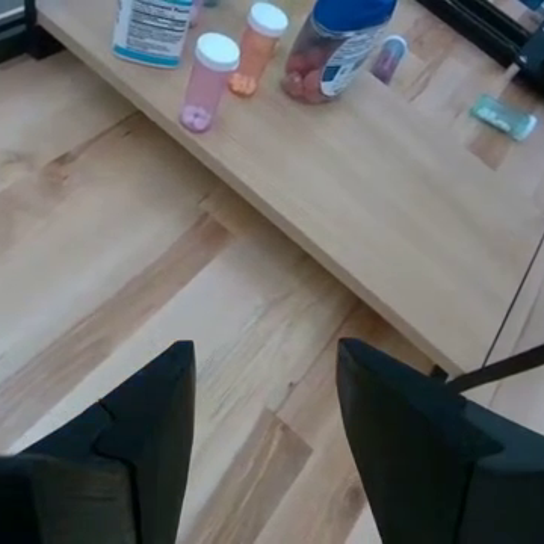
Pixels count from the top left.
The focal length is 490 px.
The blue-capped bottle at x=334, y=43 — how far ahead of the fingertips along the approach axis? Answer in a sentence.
Only counting the approach direction, the blue-capped bottle at x=334, y=43 is forward of the fingertip plane by 27.6 cm.
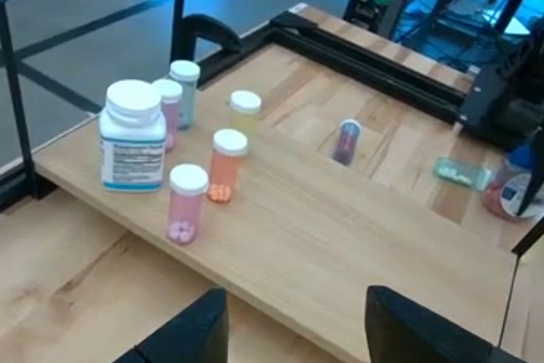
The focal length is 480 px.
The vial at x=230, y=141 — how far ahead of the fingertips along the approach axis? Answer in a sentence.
Only counting the approach direction, the vial at x=230, y=141 is forward of the fingertip plane by 27.3 cm.
